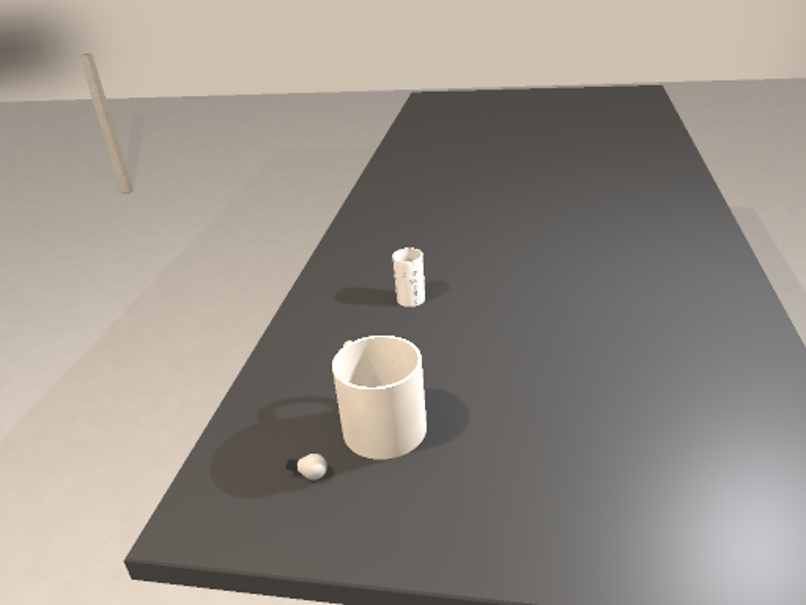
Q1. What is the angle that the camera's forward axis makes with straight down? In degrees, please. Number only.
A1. 58

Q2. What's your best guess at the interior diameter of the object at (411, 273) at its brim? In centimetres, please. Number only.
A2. 3.8

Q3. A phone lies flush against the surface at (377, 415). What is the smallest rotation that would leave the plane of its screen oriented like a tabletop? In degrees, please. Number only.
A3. 90

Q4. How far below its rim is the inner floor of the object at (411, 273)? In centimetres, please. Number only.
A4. 6.2

